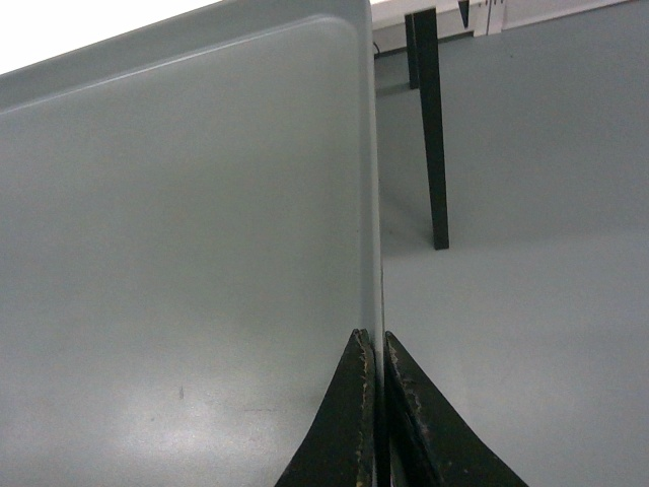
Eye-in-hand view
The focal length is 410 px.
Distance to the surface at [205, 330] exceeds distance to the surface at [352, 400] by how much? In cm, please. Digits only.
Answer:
5.2
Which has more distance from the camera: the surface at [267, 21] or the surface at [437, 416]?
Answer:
surface at [267, 21]
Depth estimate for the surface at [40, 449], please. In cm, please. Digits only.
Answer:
12.8
